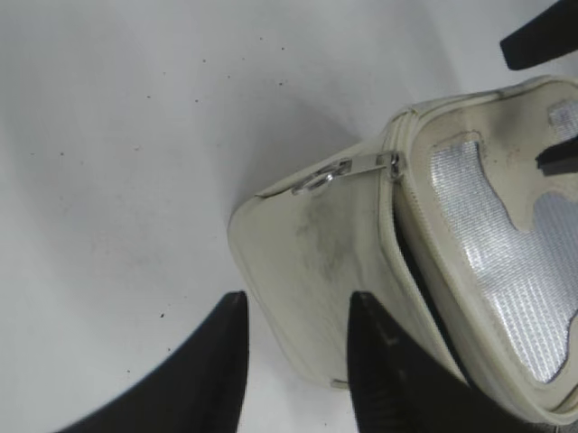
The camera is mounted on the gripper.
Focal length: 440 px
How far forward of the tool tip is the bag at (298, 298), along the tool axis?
Looks like 3.9 in.
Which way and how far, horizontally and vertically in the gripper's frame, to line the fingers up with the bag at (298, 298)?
Shift 0.1 in right and 2.1 in down.
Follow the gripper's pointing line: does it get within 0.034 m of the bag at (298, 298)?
Nope.
